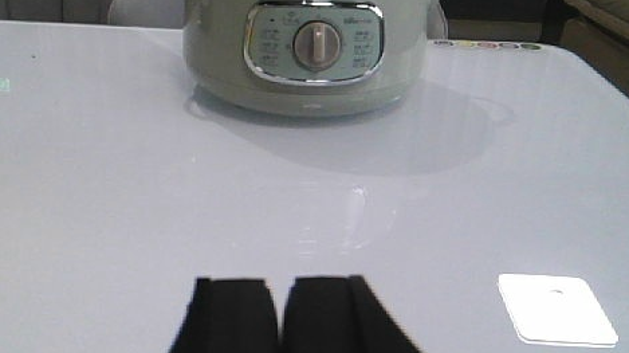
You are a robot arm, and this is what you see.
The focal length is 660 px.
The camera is 25 cm above the work surface.
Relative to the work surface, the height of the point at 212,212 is 0 cm.
